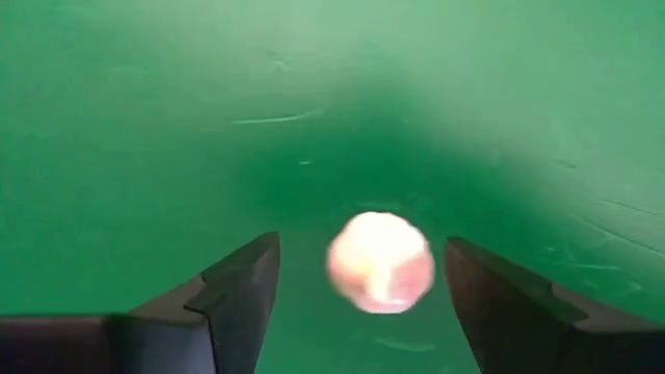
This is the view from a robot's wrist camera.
Need depth of the spot at pixel [68, 176] from the camera. Report lengths in metres. No need to be exact. 0.14m
Need depth of the spot at pixel [644, 57] from the camera. Report lengths in metres. No need to be exact. 0.10m
Need depth of the spot at pixel [59, 239] from the camera. Report lengths in metres. No need to be exact. 0.14m
Need depth of the spot at pixel [378, 213] from the camera. Report lengths in metres. No need to be exact. 0.12m
Need depth of the spot at pixel [358, 150] from the camera. Report lengths in metres. No need to be exact. 0.12m
Need depth of the spot at pixel [477, 72] from the camera. Report lengths in metres. No need to be exact. 0.11m
Tell me the distance between the spot at pixel [477, 72] and the spot at pixel [378, 213]. Report lengths in metres. No need to be exact. 0.06m
